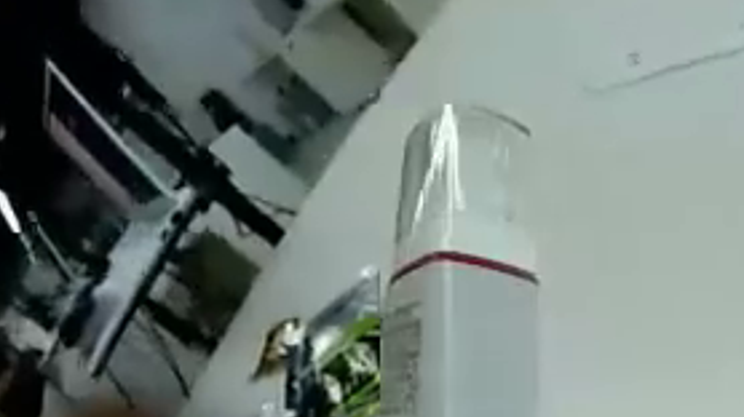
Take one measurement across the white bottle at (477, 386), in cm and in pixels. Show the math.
Actual size ~ 3.1 cm
Opposite edges: (381, 386), (539, 386)
Apparent size = 539 - 381 = 158 px
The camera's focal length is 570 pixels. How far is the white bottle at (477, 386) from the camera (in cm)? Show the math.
Distance = focal length * actual size / apparent size = 570 * 3.1 / 158 = 11.2 cm
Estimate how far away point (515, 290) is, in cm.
11.1
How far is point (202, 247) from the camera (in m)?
1.907
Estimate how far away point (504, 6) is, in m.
0.706
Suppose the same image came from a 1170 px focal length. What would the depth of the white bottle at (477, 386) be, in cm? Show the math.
Distance = focal length * actual size / apparent size = 1170 * 3.1 / 158 = 23.0 cm
